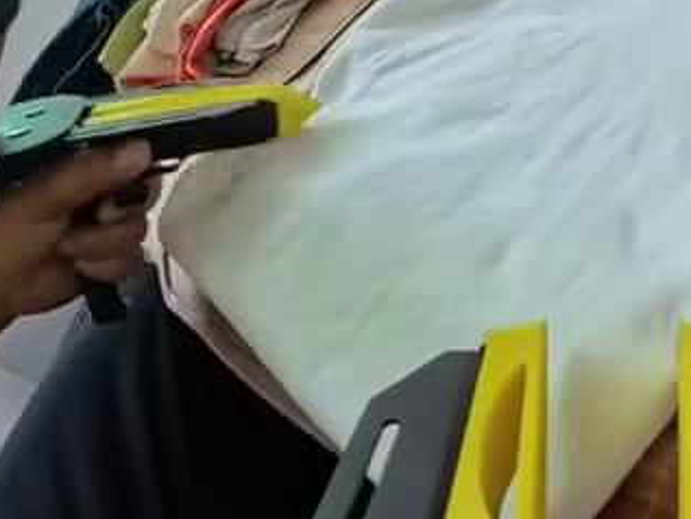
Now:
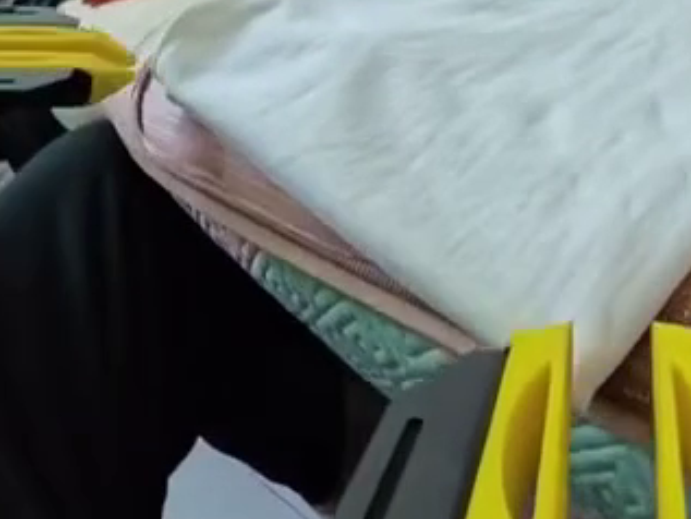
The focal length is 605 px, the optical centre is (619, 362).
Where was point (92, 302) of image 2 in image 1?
[152, 457]
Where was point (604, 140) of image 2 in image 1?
[563, 281]
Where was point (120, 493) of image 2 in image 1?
out of view
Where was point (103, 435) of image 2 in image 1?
out of view
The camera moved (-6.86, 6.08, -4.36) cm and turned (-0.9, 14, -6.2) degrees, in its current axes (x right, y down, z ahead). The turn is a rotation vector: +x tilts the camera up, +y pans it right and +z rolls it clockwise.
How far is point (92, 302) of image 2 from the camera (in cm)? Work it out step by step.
Same point in image 1: (152, 457)
Lens distortion: too large to triangulate
Estimated depth ≈ 30.5 cm
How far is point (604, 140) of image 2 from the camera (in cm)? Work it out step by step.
Same point in image 1: (563, 281)
Lens distortion: too large to triangulate
Estimated depth ≈ 27.0 cm
